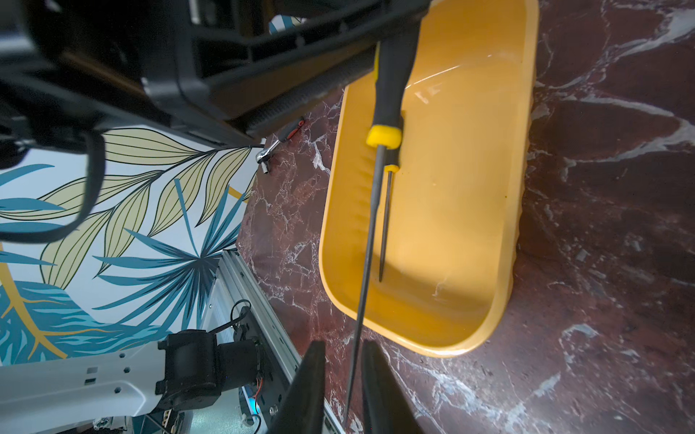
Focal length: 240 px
(1) How much is the distance from pixel 331,290 to the red-handled ratchet @ 267,153? Round it.
Solution: 36cm
(2) hey which is further back, pixel 433,347 or the red-handled ratchet @ 267,153
Solution: the red-handled ratchet @ 267,153
(3) Estimate the camera's range to pixel 618,271. Round it.
Solution: 15cm
(4) From the camera's viewpoint, is pixel 516,376 closer in than pixel 101,348?
Solution: yep
(5) I'd like to know which is nearer the camera: pixel 266,60 or pixel 180,264.
Solution: pixel 266,60
(6) Depth estimate for pixel 331,290, please. Round it.
Solution: 23cm
